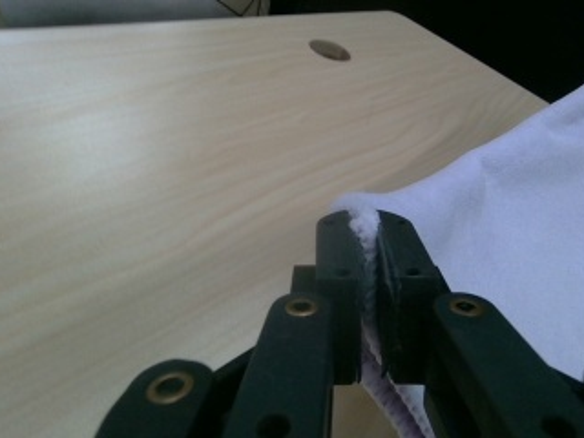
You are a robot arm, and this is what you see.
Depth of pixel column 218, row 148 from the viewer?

28 cm

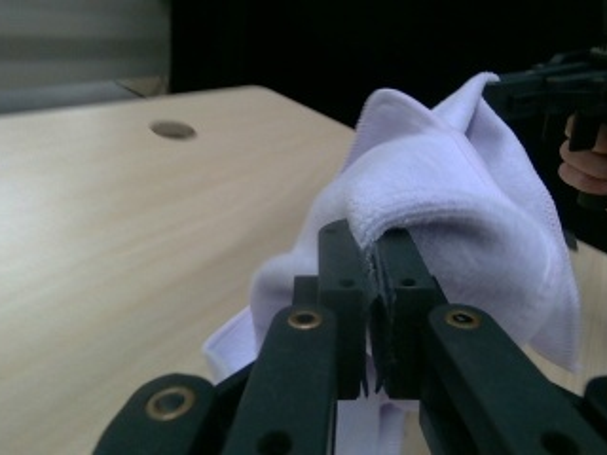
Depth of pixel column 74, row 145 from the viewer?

40 cm

